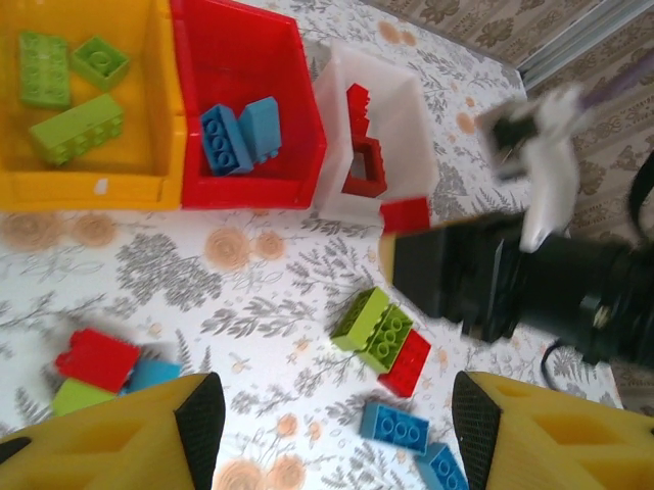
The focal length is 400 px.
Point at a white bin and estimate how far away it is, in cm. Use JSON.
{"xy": [393, 112], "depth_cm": 47.9}
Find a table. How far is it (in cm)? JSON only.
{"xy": [255, 276], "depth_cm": 36.6}
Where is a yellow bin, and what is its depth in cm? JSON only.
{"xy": [92, 191], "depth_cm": 28.1}
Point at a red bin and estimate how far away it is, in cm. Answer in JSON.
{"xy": [245, 192], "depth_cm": 34.2}
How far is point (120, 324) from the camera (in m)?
0.30
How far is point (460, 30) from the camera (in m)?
0.71
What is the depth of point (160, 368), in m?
0.28
